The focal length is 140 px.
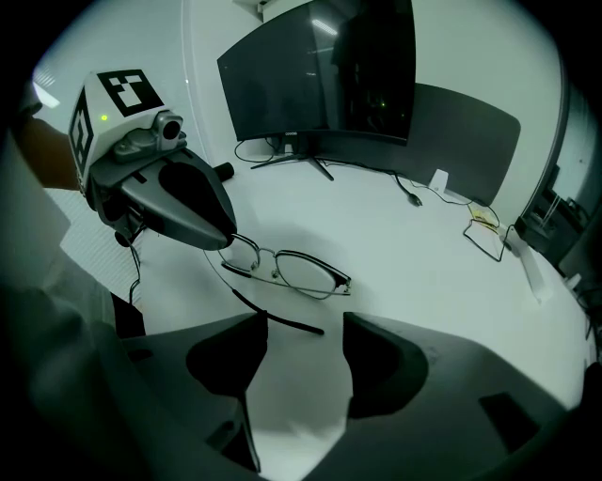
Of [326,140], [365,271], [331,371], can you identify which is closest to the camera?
[331,371]

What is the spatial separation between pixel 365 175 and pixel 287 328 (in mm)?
406

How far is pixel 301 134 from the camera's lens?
352 mm

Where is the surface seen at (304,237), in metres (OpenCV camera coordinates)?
(0.002, -0.007, 0.203)

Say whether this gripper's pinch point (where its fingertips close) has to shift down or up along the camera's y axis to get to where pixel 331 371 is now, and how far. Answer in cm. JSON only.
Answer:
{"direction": "down", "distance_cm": 4.9}

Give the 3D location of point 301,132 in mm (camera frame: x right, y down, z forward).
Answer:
(-5, -311, 348)

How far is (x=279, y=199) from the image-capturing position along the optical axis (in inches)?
11.52

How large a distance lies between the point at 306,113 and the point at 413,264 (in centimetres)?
41.7

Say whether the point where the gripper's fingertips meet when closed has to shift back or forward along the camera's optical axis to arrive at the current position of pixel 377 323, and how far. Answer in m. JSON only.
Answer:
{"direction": "back", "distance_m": 0.041}

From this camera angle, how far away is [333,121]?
0.931 feet

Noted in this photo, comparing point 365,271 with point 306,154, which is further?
point 306,154

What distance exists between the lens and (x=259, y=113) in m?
0.37

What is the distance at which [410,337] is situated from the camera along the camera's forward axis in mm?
43

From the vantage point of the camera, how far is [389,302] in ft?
0.41

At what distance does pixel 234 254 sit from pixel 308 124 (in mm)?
375

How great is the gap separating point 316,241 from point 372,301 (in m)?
0.10

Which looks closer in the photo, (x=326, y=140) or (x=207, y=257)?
(x=207, y=257)

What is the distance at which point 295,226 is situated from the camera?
0.22 m

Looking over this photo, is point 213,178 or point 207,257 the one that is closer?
point 213,178

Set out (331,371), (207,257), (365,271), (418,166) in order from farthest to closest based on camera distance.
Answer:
(418,166) > (207,257) > (365,271) > (331,371)

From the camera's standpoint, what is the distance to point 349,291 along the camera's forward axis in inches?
5.42

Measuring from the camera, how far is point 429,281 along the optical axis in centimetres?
13.1

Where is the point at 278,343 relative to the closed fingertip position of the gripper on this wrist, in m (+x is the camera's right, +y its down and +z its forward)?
(-0.014, 0.035, 0.002)

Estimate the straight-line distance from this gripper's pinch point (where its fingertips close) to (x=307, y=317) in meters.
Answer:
0.03

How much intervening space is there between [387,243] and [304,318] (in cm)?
14.4

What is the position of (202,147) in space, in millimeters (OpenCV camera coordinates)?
(-519, -493, 567)

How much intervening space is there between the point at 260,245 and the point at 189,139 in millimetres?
788
